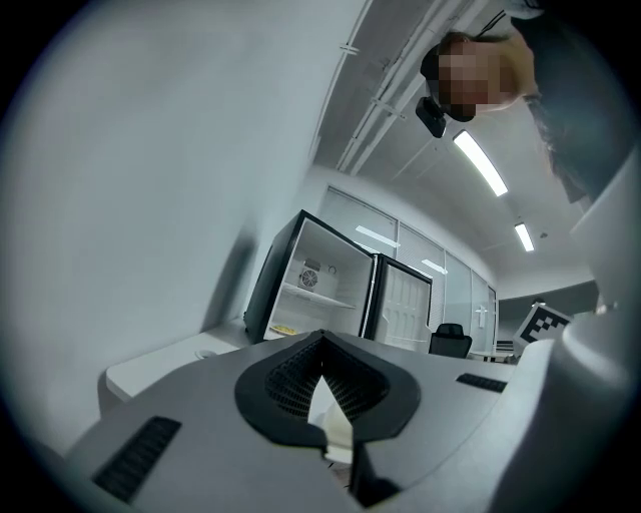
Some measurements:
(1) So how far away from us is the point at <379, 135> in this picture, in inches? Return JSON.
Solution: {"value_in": 52}
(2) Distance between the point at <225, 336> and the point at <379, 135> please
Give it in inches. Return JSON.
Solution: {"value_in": 82}
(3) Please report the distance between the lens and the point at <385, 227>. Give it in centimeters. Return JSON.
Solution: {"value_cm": 192}
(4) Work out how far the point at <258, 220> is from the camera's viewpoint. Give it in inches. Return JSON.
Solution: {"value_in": 25}
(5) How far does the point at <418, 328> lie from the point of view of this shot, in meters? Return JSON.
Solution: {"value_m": 0.66}
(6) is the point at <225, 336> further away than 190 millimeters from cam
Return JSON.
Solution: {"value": true}
